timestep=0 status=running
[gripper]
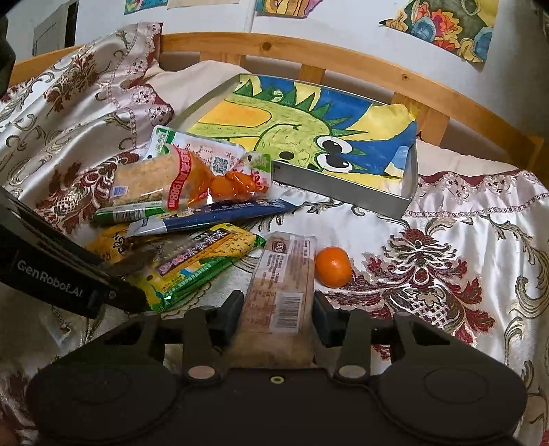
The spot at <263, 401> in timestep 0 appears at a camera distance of 48 millimeters.
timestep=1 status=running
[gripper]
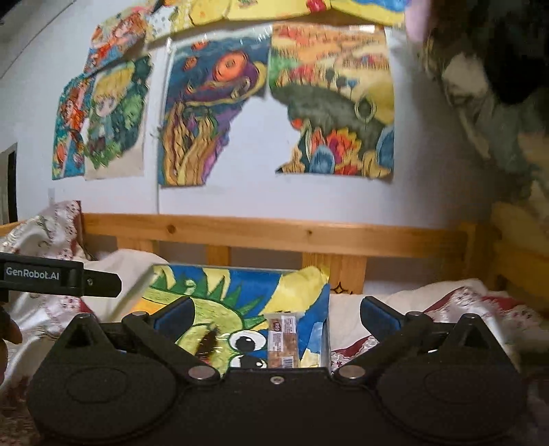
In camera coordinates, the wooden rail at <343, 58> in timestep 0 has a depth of 383 millimeters.
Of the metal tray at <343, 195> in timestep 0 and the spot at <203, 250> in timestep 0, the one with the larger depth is the metal tray at <343, 195> in timestep 0.
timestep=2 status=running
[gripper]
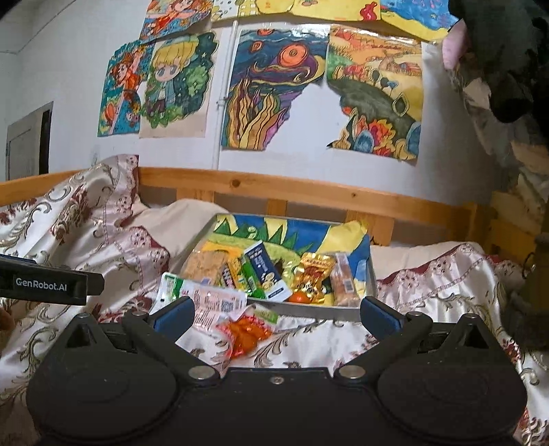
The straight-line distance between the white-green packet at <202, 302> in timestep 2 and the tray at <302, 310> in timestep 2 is 156 millimeters.
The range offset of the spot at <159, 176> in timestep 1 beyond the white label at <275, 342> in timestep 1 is 240 millimeters.
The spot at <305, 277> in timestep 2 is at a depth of 433 millimeters.
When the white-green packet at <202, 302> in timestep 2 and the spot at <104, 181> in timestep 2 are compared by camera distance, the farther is the spot at <104, 181> in timestep 2.
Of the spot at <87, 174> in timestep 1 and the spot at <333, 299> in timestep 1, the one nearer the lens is the spot at <333, 299> in timestep 1.
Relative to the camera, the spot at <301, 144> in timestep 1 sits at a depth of 488 millimeters.
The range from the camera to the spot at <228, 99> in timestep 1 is 493 millimeters.
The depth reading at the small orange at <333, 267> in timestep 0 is 191 millimeters.
